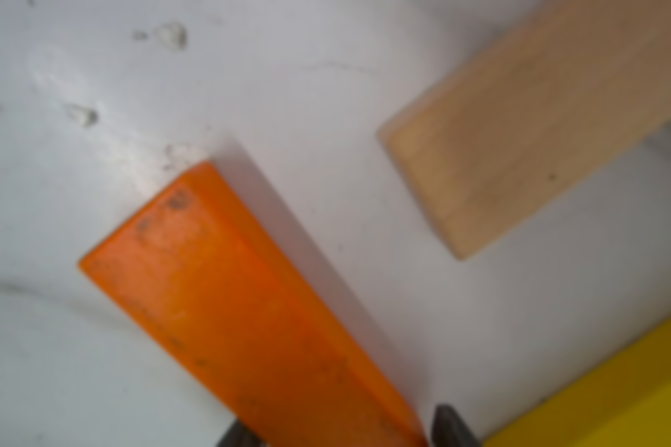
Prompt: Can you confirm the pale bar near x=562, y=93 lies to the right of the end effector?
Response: yes

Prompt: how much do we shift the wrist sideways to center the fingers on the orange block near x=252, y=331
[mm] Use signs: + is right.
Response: -20

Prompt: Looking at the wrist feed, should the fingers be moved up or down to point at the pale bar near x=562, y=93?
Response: up

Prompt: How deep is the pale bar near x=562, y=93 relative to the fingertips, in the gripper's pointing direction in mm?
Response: 5

